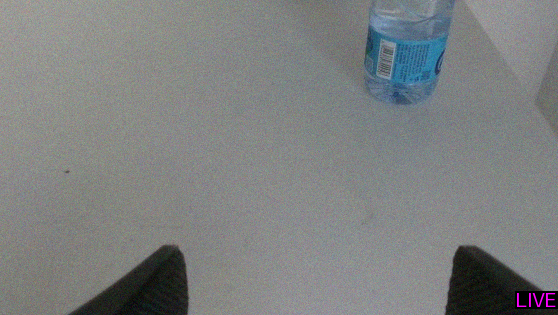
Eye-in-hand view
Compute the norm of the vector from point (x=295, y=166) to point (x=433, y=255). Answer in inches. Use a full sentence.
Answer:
Measured in 3D, the distance from point (x=295, y=166) to point (x=433, y=255) is 4.5 in.
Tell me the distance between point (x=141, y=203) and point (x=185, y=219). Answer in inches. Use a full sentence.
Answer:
The estimated distance from point (x=185, y=219) to point (x=141, y=203) is 1.4 in.
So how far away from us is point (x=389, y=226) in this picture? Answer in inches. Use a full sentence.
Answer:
Point (x=389, y=226) is at a depth of 11.4 in.
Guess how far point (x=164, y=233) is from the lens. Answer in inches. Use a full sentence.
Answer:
The camera depth at point (x=164, y=233) is 11.4 in.
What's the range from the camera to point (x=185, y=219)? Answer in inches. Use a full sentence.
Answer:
The camera depth at point (x=185, y=219) is 11.7 in.
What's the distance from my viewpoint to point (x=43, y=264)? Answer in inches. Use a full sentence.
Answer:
The distance between the camera and point (x=43, y=264) comes out to 10.7 in.
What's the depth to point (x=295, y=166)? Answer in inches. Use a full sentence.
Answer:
The distance from the camera to point (x=295, y=166) is 13.2 in.
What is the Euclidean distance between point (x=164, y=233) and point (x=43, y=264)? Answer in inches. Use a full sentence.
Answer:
The distance separating point (x=164, y=233) and point (x=43, y=264) is roughly 2.7 in.
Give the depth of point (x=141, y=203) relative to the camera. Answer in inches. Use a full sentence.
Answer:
The estimated depth of point (x=141, y=203) from the camera is 12.2 in.
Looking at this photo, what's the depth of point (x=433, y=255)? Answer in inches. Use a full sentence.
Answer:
Relative to the camera, point (x=433, y=255) sits at a depth of 10.7 in.
